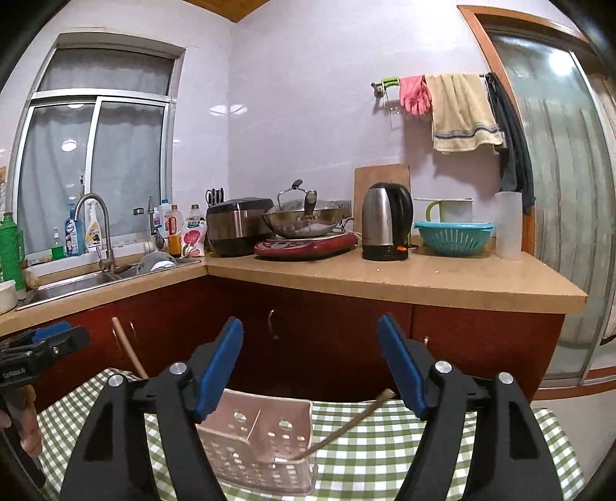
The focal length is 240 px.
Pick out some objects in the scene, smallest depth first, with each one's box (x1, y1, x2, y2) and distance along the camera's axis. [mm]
wooden stick: [112, 316, 149, 379]; 198 mm
teal plastic basket: [415, 221, 494, 257]; 650 mm
beige towel: [425, 74, 502, 152]; 658 mm
electric kettle: [362, 182, 413, 261]; 665 mm
pink rubber glove: [399, 76, 431, 115]; 713 mm
red induction cooker: [254, 232, 358, 261]; 778 mm
metal faucet: [75, 193, 116, 272]; 810 mm
wooden cutting board: [353, 164, 410, 232]; 1010 mm

